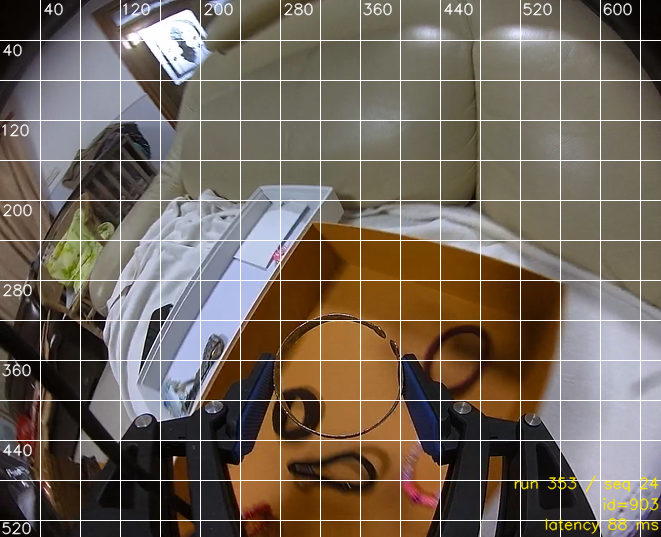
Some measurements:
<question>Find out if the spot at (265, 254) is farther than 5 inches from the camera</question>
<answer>Yes.</answer>
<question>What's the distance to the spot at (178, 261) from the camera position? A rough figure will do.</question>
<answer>It's roughly 16 inches from the lens.</answer>
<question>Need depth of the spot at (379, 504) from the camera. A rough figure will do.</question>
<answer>5 inches, roughly.</answer>
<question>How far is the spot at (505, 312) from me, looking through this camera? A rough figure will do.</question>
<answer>It's about 6 inches away.</answer>
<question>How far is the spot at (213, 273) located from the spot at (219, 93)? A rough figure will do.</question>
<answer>Around 18 inches.</answer>
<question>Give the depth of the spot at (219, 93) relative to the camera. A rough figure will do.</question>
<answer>It's 16 inches away.</answer>
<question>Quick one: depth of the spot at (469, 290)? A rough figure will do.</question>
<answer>7 inches or so.</answer>
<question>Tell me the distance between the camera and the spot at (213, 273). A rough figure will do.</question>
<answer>Somewhere near 12 inches.</answer>
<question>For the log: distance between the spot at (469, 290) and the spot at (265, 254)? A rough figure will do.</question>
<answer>I'd say 9 inches.</answer>
